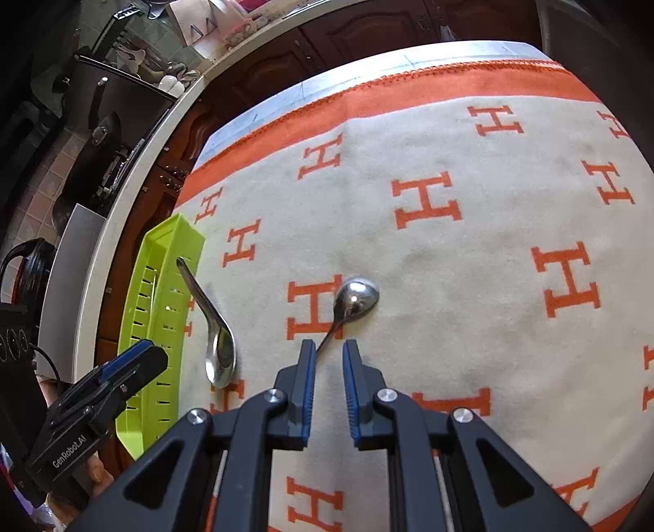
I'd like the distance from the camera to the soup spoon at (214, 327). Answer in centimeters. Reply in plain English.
In camera coordinates, the soup spoon at (214, 327) has a depth of 19.9 centimeters.
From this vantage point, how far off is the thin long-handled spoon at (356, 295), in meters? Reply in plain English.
The estimated depth of the thin long-handled spoon at (356, 295) from the camera is 0.154 meters.
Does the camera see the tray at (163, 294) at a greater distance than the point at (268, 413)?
Yep.
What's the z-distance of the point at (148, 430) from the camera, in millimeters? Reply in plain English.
The point at (148, 430) sits 169 millimeters from the camera.
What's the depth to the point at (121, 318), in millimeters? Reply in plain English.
In this image, the depth of the point at (121, 318) is roughly 363 millimeters.
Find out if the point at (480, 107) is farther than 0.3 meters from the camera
Nope.
